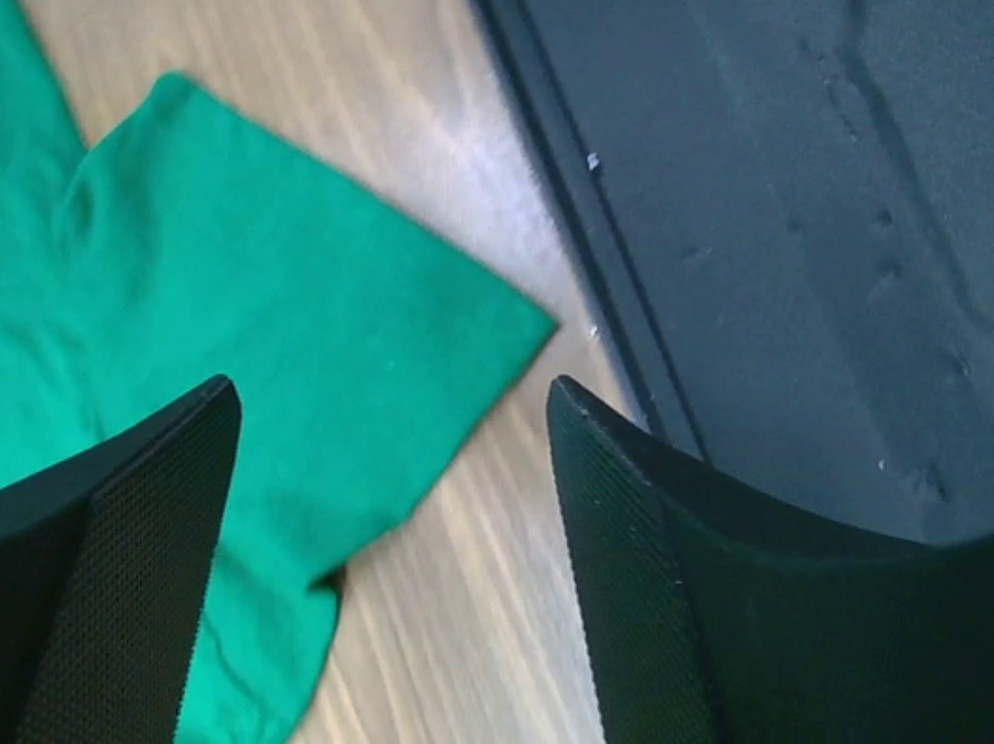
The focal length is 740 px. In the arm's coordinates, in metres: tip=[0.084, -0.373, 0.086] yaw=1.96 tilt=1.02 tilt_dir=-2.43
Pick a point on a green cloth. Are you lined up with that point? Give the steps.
Green cloth: pixel (23, 291)
Going straight down, the gripper lands at: (510, 379)
Gap right in the picture ≈ -0.208 m
Gap up in the picture ≈ 0.032 m
Picture right, in the arm's axes = (cos(yaw), sin(yaw)) = (cos(1.96), sin(1.96)) = (-0.379, 0.925)
Picture up, in the arm's axes = (-sin(yaw), cos(yaw)) = (-0.925, -0.379)
Move = gap right × picture right + gap up × picture up = -0.208 × (-0.379, 0.925) + 0.032 × (-0.925, -0.379) = (0.049, -0.205) m
Target = tip + move = (0.084, -0.373) + (0.049, -0.205) = (0.133, -0.578) m
Distance to move = √(0.049² + (-0.205)²) = 0.211 m
Lined up (within 0.02 m)? 0.211 ≥ 0.02, so no
